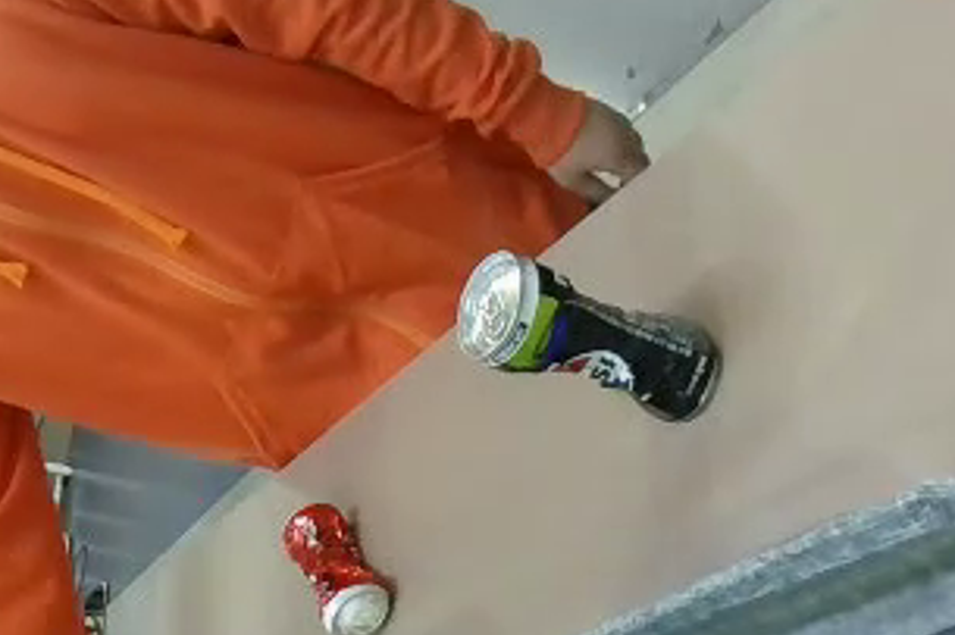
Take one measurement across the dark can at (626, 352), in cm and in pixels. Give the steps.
Real span: about 14.3 cm
Edges: (461, 297), (719, 384)
Span in pixels = sqrt((719 - 461)^2 + (384 - 297)^2) = 272 px
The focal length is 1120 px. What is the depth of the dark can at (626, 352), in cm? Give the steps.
Distance = focal length * real span / span in pixels = 1120 * 14.3 / 272 = 58.9 cm
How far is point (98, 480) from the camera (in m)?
5.765
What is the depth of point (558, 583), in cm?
65.6
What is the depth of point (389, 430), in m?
0.876
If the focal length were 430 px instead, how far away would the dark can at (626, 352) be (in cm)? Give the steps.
Distance = focal length * real span / span in pixels = 430 * 14.3 / 272 = 22.6 cm
